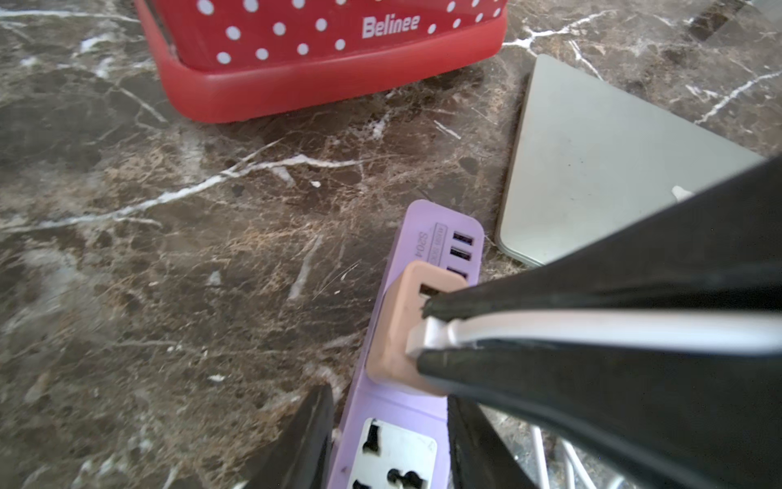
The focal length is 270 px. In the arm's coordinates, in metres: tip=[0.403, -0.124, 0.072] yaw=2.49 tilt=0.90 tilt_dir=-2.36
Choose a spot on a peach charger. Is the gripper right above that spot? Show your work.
Peach charger: pixel (391, 338)
Where the gripper would land: (375, 394)
Offset right in the image ≈ -0.001 m
Offset up in the image ≈ 0.018 m
Image right, in the arm's axes = (cos(yaw), sin(yaw)) = (cos(2.49), sin(2.49)) = (-0.795, 0.606)
Image up, in the arm's axes = (-sin(yaw), cos(yaw)) = (-0.606, -0.795)
Move = offset right · image right + offset up · image up = -0.001 · (-0.795, 0.606) + 0.018 · (-0.606, -0.795) = (-0.010, -0.015) m
New position = tip + move = (0.403, -0.124) + (-0.010, -0.015) = (0.393, -0.139) m
Length of the move = √((-0.010)² + (-0.015)²) = 0.018 m
Lined up (within 0.02 m)? 0.018 < 0.02, so yes
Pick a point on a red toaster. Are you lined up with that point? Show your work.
Red toaster: pixel (330, 55)
Where the gripper would land: (375, 394)
Offset right in the image ≈ -0.034 m
Offset up in the image ≈ 0.184 m
Image right, in the arm's axes = (cos(yaw), sin(yaw)) = (cos(2.49), sin(2.49)) = (-0.795, 0.606)
Image up, in the arm's axes = (-sin(yaw), cos(yaw)) = (-0.606, -0.795)
Move = offset right · image right + offset up · image up = -0.034 · (-0.795, 0.606) + 0.184 · (-0.606, -0.795) = (-0.084, -0.167) m
New position = tip + move = (0.403, -0.124) + (-0.084, -0.167) = (0.319, -0.291) m
Length of the move = √((-0.084)² + (-0.167)²) = 0.187 m
Lined up (within 0.02 m)? 0.187 ≥ 0.02, so no
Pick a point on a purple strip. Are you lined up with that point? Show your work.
Purple strip: pixel (416, 220)
Where the gripper would land: (375, 394)
Offset right in the image ≈ 0.023 m
Offset up in the image ≈ 0.084 m
Image right, in the arm's axes = (cos(yaw), sin(yaw)) = (cos(2.49), sin(2.49)) = (-0.795, 0.606)
Image up, in the arm's axes = (-sin(yaw), cos(yaw)) = (-0.606, -0.795)
Move = offset right · image right + offset up · image up = 0.023 · (-0.795, 0.606) + 0.084 · (-0.606, -0.795) = (-0.069, -0.053) m
New position = tip + move = (0.403, -0.124) + (-0.069, -0.053) = (0.334, -0.177) m
Length of the move = √((-0.069)² + (-0.053)²) = 0.087 m
Lined up (within 0.02 m)? 0.087 ≥ 0.02, so no
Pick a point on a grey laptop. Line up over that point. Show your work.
Grey laptop: pixel (593, 169)
Where the gripper would land: (375, 394)
Offset right in the image ≈ 0.180 m
Offset up in the image ≈ 0.150 m
Image right, in the arm's axes = (cos(yaw), sin(yaw)) = (cos(2.49), sin(2.49)) = (-0.795, 0.606)
Image up, in the arm's axes = (-sin(yaw), cos(yaw)) = (-0.606, -0.795)
Move = offset right · image right + offset up · image up = 0.180 · (-0.795, 0.606) + 0.150 · (-0.606, -0.795) = (-0.234, -0.010) m
New position = tip + move = (0.403, -0.124) + (-0.234, -0.010) = (0.169, -0.134) m
Length of the move = √((-0.234)² + (-0.010)²) = 0.234 m
Lined up before the move (within 0.02 m)? 0.234 ≥ 0.02, so no
